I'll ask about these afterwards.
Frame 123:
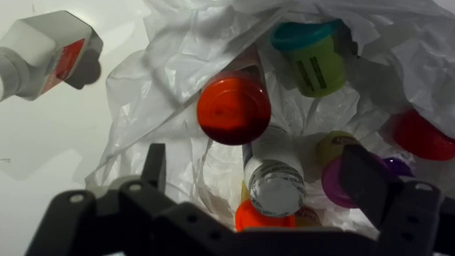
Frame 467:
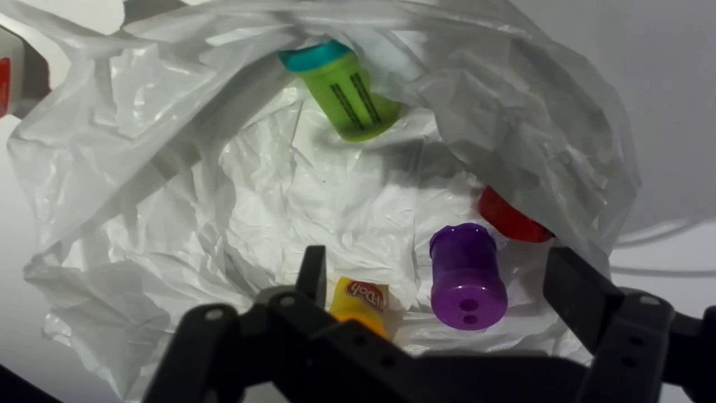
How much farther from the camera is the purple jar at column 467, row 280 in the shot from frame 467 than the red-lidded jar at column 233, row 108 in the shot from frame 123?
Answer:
5.5cm
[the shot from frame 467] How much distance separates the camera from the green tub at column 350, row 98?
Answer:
19.7cm
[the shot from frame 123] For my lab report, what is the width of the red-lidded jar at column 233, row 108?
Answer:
4.0cm
